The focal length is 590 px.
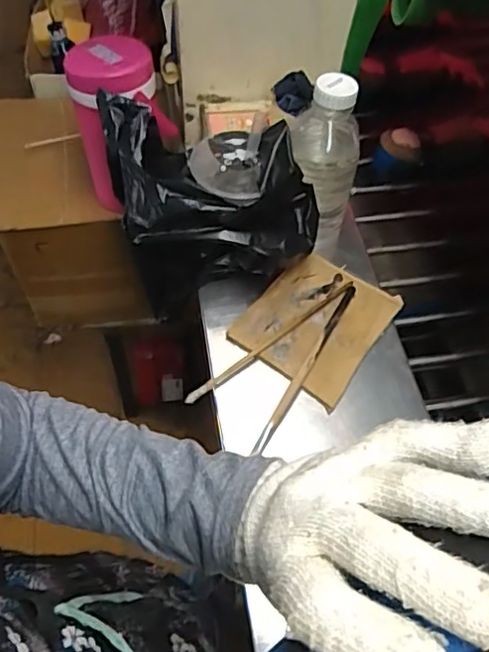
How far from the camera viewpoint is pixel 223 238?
69.5 centimetres

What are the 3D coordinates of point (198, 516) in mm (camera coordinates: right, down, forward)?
(-24, 99, 306)

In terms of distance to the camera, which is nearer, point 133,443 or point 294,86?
point 133,443

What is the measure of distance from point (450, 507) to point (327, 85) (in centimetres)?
56.0

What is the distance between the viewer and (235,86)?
2.764 feet

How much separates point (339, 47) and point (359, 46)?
0.197 feet

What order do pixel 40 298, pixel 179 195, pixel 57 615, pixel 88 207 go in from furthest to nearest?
pixel 40 298 → pixel 88 207 → pixel 179 195 → pixel 57 615

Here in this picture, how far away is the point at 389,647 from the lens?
185 mm

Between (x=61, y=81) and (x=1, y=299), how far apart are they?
825mm

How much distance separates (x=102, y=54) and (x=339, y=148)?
1.148 feet

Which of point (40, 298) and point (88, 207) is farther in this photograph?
point (40, 298)

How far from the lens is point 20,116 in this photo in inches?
41.64

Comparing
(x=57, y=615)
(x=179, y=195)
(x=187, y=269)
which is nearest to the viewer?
(x=57, y=615)

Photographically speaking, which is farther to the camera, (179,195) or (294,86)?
(294,86)

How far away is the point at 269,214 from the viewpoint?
0.725 metres

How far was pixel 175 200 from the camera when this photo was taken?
67.5cm

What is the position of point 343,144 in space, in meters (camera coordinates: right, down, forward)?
(0.123, -0.229, 0.739)

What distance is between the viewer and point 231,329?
0.718m

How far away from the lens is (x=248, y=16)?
772mm

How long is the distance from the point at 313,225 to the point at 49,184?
539 mm

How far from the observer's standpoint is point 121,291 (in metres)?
1.114

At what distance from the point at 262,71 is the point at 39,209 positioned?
1.380 ft

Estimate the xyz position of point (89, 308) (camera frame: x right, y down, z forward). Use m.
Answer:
(-0.307, -0.036, 1.147)
